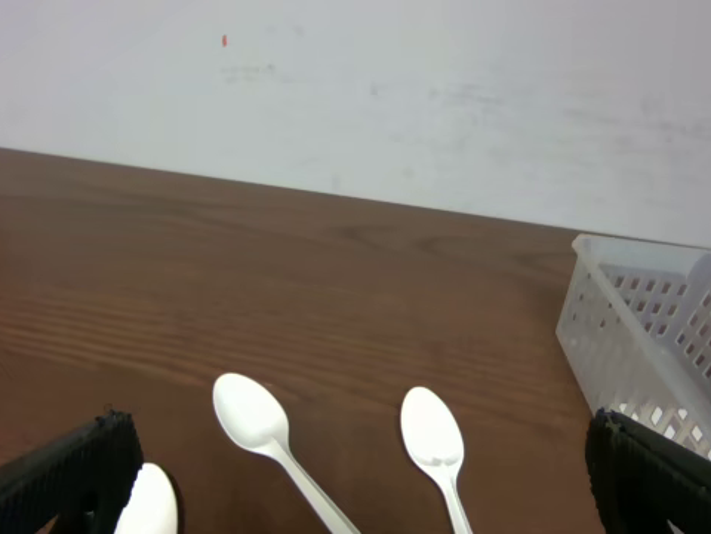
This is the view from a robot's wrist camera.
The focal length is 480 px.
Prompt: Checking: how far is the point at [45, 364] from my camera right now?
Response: 324 mm

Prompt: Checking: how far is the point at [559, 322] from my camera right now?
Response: 417 mm

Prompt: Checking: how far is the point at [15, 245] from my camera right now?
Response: 443 mm

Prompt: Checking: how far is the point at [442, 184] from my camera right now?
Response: 597 mm

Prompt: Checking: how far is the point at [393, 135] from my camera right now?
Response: 570 mm

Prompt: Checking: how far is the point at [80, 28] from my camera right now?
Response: 546 mm

